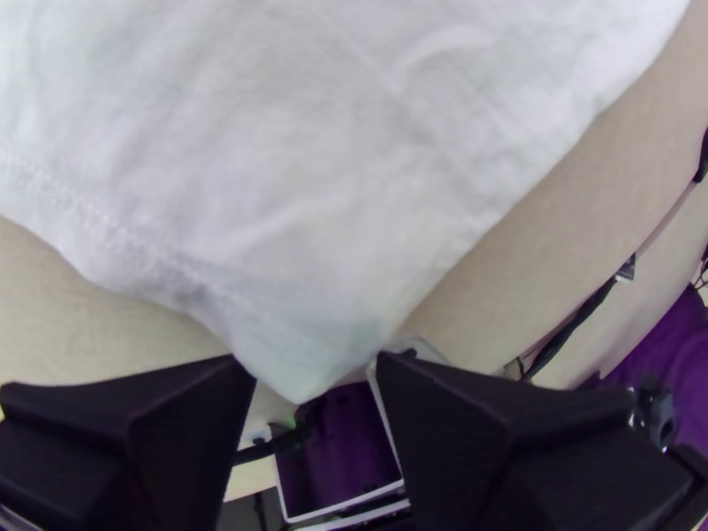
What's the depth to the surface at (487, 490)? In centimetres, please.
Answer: 4.7 cm.
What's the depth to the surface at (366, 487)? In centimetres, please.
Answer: 11.8 cm.
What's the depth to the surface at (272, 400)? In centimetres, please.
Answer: 15.1 cm.
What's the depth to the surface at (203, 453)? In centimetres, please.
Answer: 6.4 cm.
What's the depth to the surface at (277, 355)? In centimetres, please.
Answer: 9.2 cm.
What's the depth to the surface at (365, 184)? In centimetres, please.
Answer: 8.8 cm.
